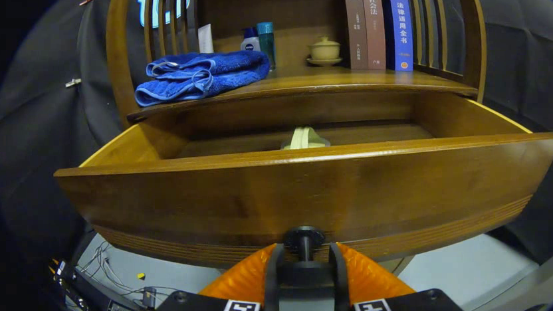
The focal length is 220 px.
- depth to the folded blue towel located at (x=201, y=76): 26.4 centimetres
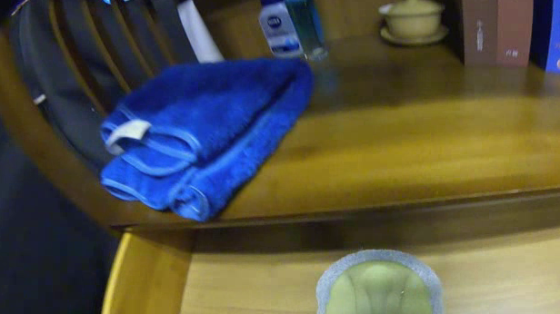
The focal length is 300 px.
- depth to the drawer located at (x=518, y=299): 16.4 centimetres
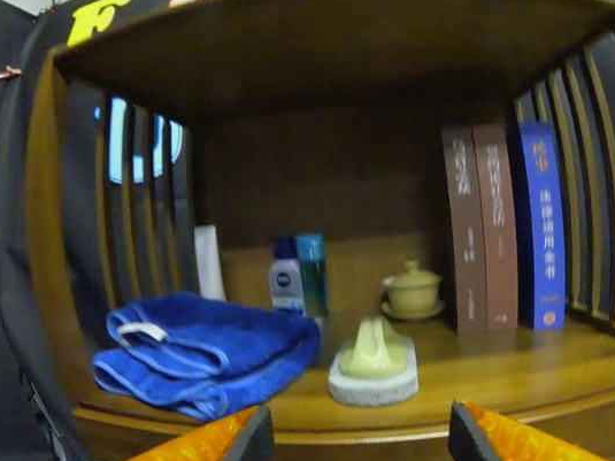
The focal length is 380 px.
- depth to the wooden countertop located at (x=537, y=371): 24.9 centimetres
